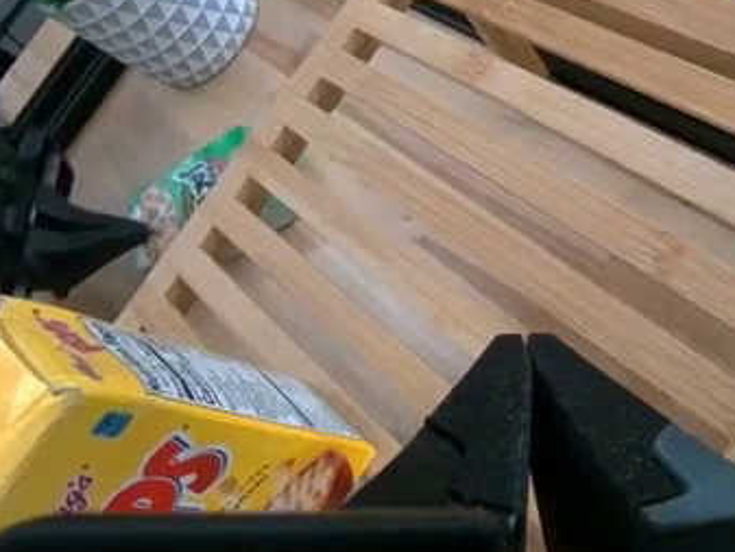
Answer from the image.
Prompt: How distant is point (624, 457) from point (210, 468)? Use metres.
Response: 0.151

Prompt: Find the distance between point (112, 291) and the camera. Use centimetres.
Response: 62.0

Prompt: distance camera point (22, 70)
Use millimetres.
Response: 813

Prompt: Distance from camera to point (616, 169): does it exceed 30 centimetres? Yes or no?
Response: no

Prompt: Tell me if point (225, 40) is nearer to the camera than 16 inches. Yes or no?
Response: no

